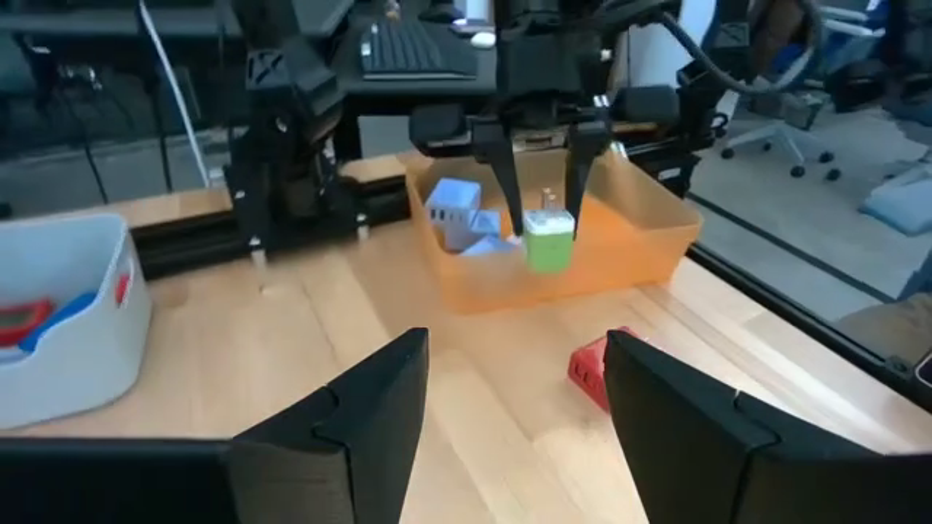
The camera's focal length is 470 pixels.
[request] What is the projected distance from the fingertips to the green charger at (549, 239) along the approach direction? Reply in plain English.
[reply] Ignoring sideways offset, the green charger at (549, 239) is ahead of the fingertips along the gripper's pointing direction by 0.23 meters.
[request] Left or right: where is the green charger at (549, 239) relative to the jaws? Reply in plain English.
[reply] Measured against the claw, the green charger at (549, 239) lies right.
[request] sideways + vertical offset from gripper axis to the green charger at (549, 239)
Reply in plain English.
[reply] To center the green charger at (549, 239) on the tool axis, the gripper moves 0.05 meters to the right and 0.04 meters down.
